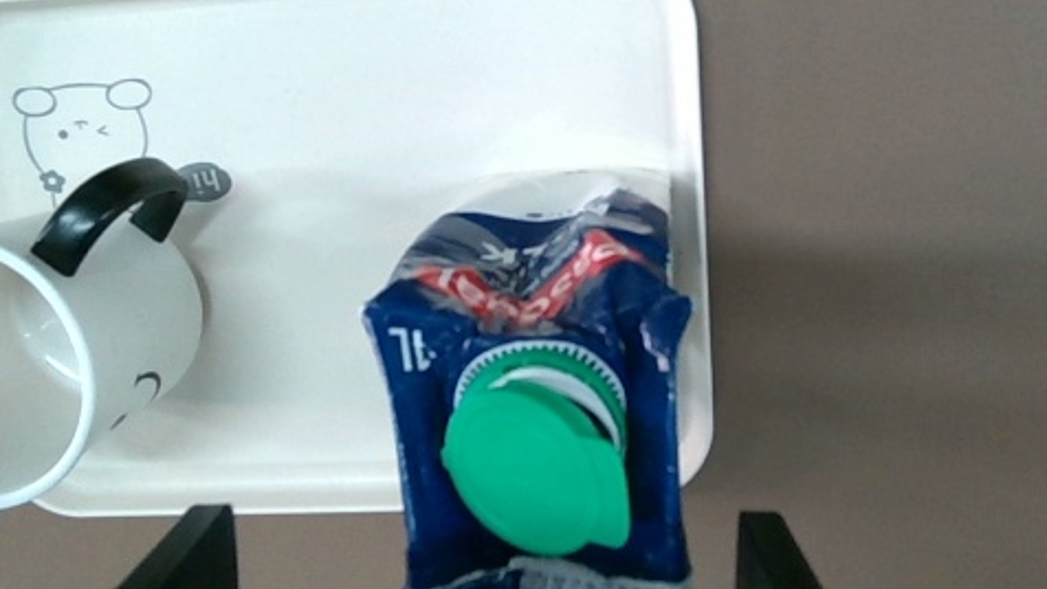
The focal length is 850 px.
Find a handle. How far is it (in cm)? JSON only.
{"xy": [141, 181], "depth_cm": 30.0}
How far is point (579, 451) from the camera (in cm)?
18.2
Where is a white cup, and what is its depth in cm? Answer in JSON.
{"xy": [1, 346], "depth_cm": 33.4}
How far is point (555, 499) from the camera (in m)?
0.19
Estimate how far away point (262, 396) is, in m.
0.36
